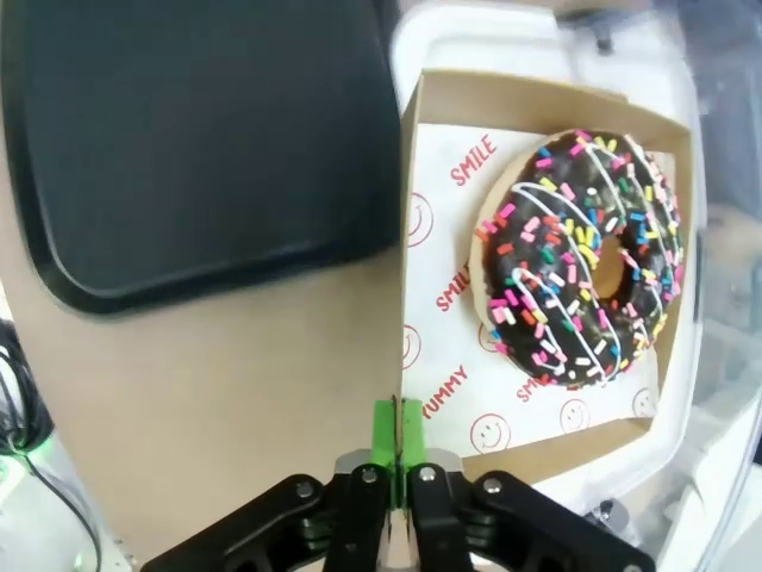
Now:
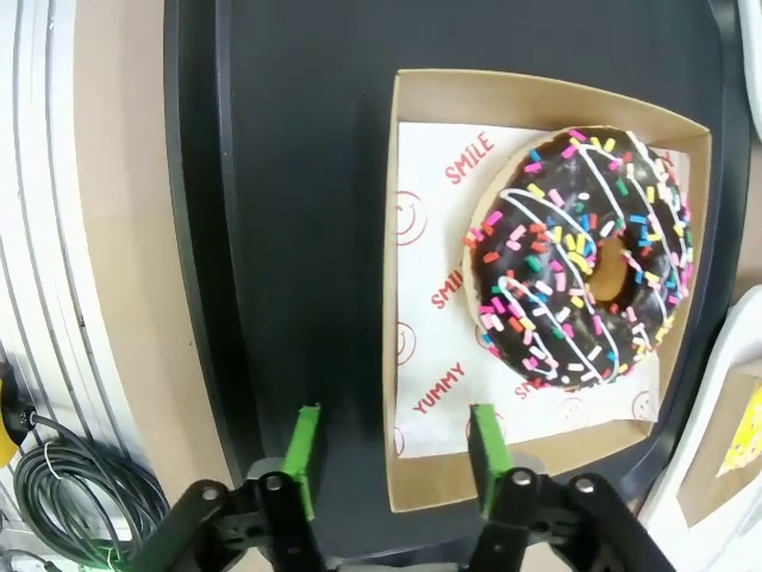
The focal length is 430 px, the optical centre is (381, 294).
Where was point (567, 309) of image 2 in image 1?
moved
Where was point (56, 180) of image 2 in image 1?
out of view
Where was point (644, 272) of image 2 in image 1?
moved
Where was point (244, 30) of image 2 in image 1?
out of view
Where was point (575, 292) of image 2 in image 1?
moved
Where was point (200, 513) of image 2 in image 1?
on the gripper
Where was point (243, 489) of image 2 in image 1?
on the gripper
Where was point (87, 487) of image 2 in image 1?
out of view
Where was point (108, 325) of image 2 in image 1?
out of view
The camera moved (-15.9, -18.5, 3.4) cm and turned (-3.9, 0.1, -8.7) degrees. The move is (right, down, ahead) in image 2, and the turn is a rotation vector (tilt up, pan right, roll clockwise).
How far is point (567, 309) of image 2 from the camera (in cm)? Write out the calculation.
Same point in image 1: it moved, so can't triangulate
Depth by eye ≈ 12.4 cm
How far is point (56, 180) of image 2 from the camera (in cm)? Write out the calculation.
Same point in image 1: out of view, so can't triangulate
Depth by eye ≈ 23.0 cm
